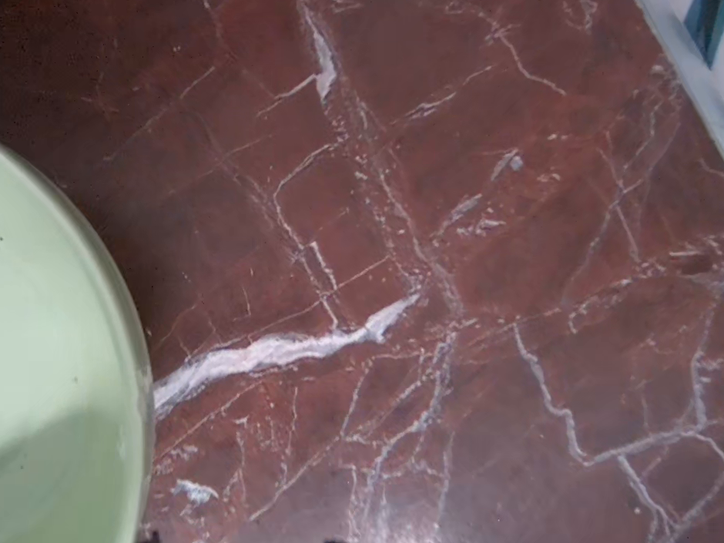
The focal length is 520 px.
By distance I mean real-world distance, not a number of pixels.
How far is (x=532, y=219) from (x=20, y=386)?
0.616ft

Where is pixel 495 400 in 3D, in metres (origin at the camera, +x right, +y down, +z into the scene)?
(0.045, 0.044, 0.206)

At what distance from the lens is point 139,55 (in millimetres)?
173

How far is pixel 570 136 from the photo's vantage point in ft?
0.705

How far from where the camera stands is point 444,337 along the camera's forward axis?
0.201m

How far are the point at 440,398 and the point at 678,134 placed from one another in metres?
0.127

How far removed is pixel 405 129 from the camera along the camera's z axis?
198 millimetres

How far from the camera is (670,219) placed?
0.225 m

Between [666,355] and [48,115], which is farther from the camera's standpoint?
[666,355]

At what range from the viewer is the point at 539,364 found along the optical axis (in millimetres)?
211

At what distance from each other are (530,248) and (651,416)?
73 millimetres

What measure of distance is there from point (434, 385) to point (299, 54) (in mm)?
122

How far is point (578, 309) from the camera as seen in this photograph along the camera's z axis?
0.215 m

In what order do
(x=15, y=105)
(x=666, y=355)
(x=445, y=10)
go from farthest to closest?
(x=666, y=355) > (x=445, y=10) > (x=15, y=105)

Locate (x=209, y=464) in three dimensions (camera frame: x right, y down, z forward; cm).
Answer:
(-5.5, 6.4, 17.8)

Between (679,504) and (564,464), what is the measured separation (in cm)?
4.5

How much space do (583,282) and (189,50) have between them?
0.538 ft

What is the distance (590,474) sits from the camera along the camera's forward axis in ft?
0.708

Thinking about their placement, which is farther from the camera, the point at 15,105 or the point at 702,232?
the point at 702,232

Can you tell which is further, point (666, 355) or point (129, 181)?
point (666, 355)

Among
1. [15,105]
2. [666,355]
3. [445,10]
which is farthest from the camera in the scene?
[666,355]

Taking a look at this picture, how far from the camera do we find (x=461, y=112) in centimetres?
20.4

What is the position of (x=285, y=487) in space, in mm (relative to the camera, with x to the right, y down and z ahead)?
(-29, 72, 185)
